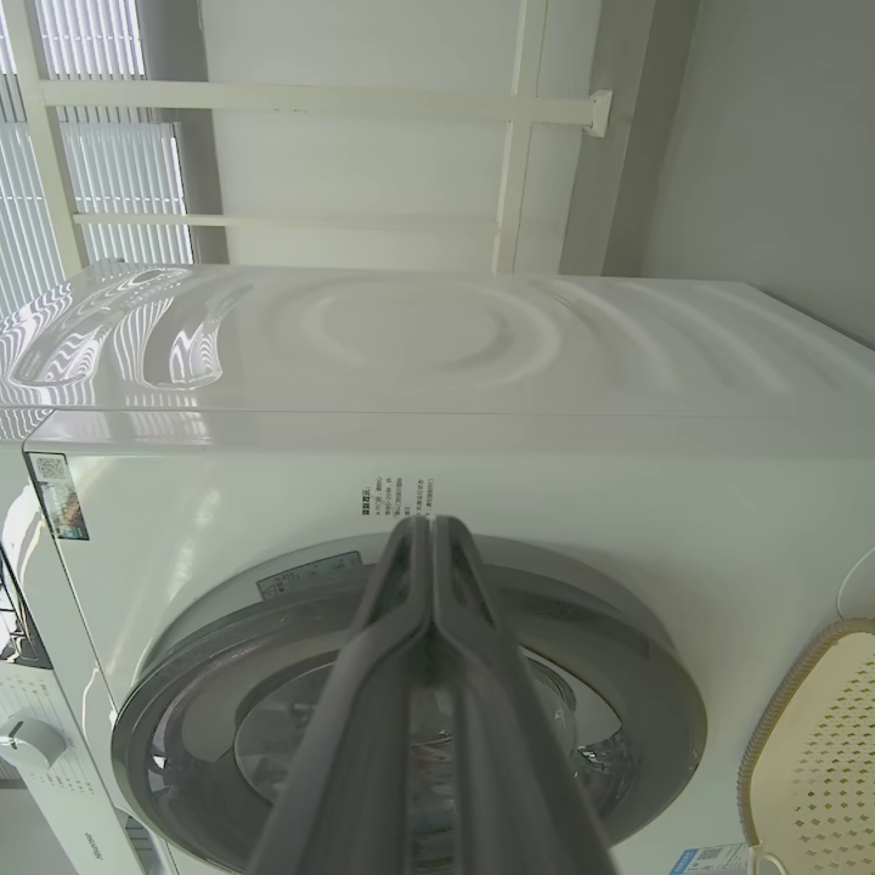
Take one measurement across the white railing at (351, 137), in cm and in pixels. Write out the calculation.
Actual span ≈ 91.4 cm
Opposite edges: (30, 137), (530, 137)
Span in pixels = 530 − 30 = 500 px
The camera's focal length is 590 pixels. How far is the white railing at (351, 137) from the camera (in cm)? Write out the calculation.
Depth = focal length × actual span / span in pixels = 590 × 91.4 / 500 = 107.9 cm
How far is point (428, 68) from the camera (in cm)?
108.8
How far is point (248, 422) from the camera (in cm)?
42.2
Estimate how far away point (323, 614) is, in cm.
39.1
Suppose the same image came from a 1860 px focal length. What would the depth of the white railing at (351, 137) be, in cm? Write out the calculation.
Depth = focal length × actual span / span in pixels = 1860 × 91.4 / 500 = 340.0 cm
